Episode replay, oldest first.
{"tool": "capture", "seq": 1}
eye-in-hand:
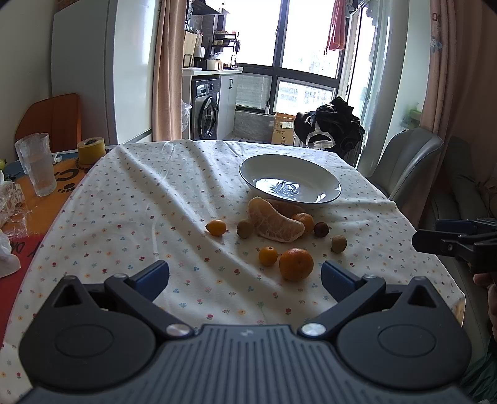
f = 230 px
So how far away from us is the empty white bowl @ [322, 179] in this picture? 0.49 m.
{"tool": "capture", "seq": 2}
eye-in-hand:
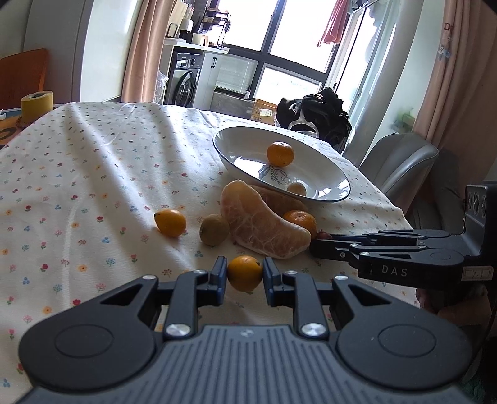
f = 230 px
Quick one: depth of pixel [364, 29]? 1.48 m.
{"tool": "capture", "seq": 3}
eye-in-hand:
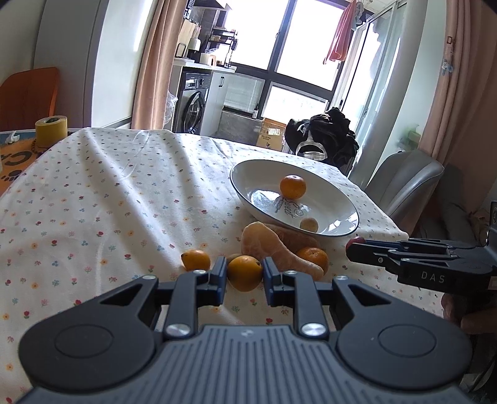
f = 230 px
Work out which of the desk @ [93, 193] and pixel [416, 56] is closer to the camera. The desk @ [93, 193].
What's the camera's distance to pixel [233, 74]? 2.56 m.
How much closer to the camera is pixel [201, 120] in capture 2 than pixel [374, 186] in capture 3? 0.78 m.
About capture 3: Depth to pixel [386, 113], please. 1.11 m.
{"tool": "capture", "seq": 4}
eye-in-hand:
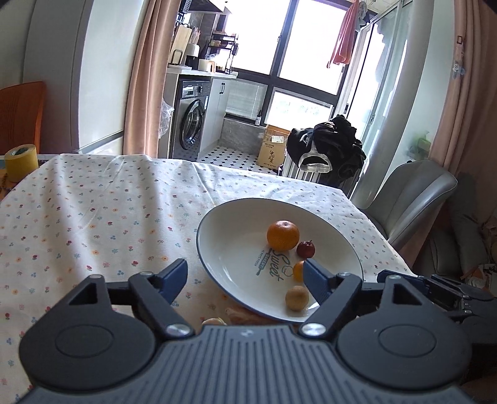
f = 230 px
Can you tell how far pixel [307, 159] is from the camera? 1.21 m.
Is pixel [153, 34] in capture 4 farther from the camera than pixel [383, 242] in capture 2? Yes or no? Yes.
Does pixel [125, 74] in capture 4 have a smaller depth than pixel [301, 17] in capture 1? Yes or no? Yes.
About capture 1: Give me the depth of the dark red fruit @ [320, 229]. 0.36 m.
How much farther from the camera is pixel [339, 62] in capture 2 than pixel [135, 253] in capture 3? 1.83 m.
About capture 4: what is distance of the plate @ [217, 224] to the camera 0.29 m.
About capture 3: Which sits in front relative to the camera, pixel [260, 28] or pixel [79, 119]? Pixel [79, 119].
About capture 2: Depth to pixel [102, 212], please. 0.19 m.
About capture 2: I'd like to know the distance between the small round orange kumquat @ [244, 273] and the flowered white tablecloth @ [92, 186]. 0.20 m.
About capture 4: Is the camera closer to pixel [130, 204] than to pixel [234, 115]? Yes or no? Yes.
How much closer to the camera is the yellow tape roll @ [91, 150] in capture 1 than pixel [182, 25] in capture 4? 0.69 m.
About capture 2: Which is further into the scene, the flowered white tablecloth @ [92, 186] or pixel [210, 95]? Pixel [210, 95].
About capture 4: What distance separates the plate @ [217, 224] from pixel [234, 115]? 2.74 m.
